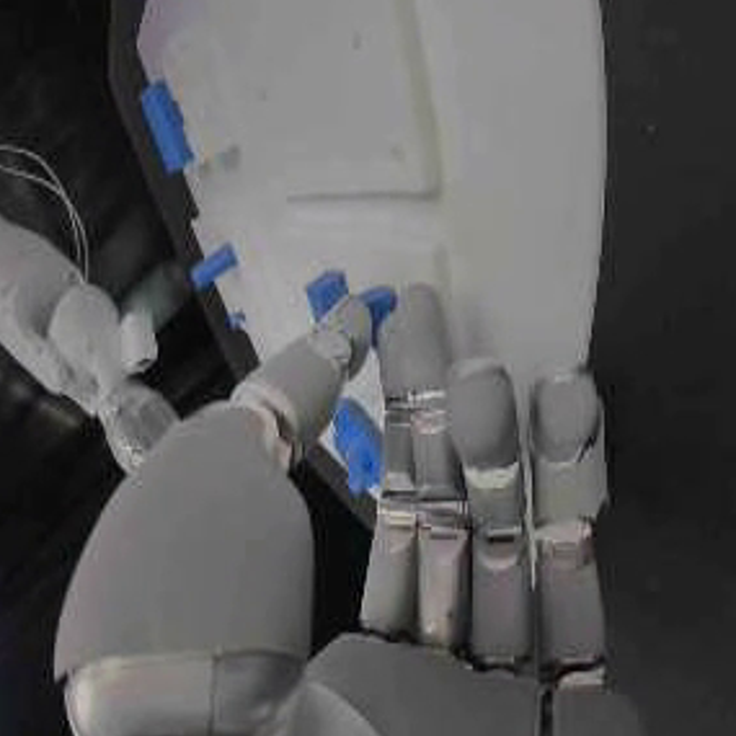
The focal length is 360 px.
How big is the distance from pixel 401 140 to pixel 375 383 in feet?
0.405

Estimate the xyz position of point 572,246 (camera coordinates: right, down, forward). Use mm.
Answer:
(58, -30, 91)

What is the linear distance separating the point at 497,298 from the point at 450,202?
31 mm

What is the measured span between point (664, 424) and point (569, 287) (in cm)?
4.6

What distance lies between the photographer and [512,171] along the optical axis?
0.095m

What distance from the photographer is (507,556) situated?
82 mm

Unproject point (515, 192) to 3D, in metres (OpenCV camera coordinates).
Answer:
(0.044, -0.043, 0.097)

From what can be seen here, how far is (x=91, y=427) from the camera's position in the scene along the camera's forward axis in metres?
1.113

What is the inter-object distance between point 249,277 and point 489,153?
0.727 feet

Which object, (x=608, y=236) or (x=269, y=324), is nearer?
(x=608, y=236)

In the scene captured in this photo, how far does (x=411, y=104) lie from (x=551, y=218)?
5.0 centimetres

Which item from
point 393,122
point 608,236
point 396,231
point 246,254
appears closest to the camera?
point 608,236

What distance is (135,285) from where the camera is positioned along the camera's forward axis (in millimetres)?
1044

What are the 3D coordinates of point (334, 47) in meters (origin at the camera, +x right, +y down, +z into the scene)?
(-0.011, -0.092, 0.108)

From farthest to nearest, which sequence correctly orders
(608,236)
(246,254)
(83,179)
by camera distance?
(83,179)
(246,254)
(608,236)

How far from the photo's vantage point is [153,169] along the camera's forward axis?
495mm

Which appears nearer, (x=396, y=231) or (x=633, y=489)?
(x=633, y=489)

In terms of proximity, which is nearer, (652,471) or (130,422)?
(652,471)

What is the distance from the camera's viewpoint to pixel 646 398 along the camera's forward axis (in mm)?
89

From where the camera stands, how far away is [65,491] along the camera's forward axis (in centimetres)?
109.6

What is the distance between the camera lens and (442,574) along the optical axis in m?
0.087

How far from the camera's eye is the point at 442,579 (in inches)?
3.41

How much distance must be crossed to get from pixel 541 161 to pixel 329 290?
0.105 m
